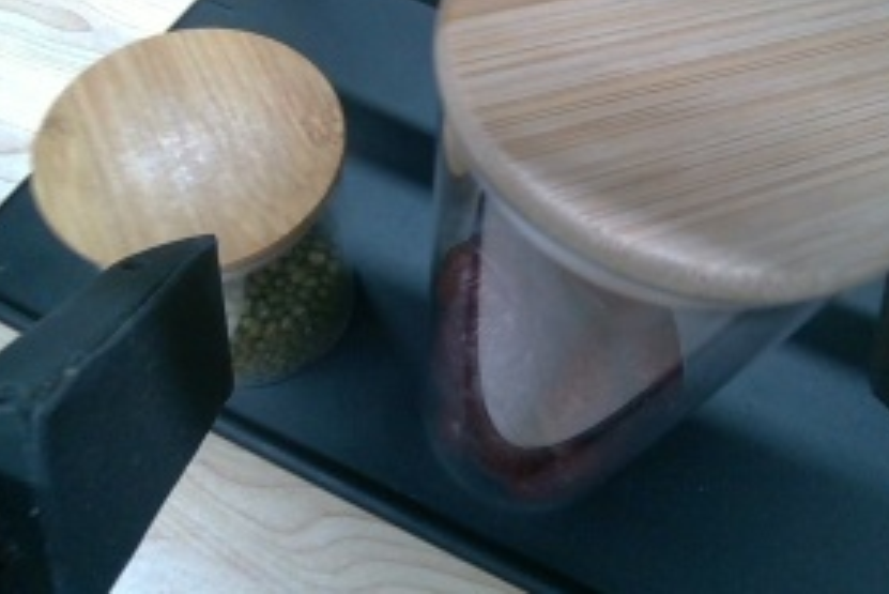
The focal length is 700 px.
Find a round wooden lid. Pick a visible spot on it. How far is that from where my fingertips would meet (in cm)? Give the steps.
Where the fingertips would meet: pixel (539, 249), depth ≈ 11.2 cm
Round wooden lid: pixel (187, 136), depth ≈ 16.0 cm
Ahead = object depth − fingertip depth = 16.0 − 11.2 = 4.8 cm
Right of the fingertips ≈ -7.7 cm
Down from the fingertips ≈ -2.3 cm
Straight-line distance = √(ahead² + right² + down²) = √(4.8² + (-7.7)² + (-2.3)²) = 9.4 cm
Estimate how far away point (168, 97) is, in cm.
16.4
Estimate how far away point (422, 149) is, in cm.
27.6
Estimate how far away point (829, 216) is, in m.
0.082
